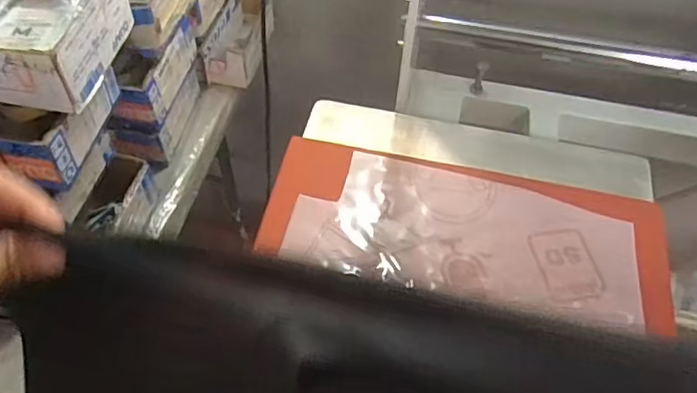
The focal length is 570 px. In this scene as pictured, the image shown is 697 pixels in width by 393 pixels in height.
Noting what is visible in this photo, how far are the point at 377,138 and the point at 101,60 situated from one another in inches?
13.12

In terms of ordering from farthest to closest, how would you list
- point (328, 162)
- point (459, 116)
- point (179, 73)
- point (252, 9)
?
1. point (252, 9)
2. point (459, 116)
3. point (179, 73)
4. point (328, 162)

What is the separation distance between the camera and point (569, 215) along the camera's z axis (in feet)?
2.087

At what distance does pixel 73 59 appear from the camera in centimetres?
51.7

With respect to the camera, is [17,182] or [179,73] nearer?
[17,182]

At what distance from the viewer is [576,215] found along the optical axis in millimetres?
635

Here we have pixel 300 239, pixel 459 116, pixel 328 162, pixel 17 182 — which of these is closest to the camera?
pixel 17 182

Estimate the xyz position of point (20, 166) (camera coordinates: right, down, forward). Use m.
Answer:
(-0.340, -0.031, 0.564)

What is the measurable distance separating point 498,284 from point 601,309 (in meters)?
0.092

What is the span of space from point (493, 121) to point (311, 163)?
35.0 centimetres

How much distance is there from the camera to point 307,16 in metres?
0.955

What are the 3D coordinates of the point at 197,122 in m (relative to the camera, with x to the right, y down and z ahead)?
(-0.236, -0.116, 0.874)

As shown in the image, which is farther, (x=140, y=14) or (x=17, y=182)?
(x=140, y=14)

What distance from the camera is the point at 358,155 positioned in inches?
26.70

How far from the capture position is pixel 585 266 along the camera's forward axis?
604 millimetres

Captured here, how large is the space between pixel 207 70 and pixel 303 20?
0.195 meters

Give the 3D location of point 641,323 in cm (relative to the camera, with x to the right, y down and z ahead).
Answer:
(27.1, 11.7, 57.8)

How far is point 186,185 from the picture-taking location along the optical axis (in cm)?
82.3

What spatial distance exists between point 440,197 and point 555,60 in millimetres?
400

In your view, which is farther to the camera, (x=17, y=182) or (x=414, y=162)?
(x=414, y=162)

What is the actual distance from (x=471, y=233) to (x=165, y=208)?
1.372 feet

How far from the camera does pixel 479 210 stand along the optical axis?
0.631m

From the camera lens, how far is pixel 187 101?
850 mm
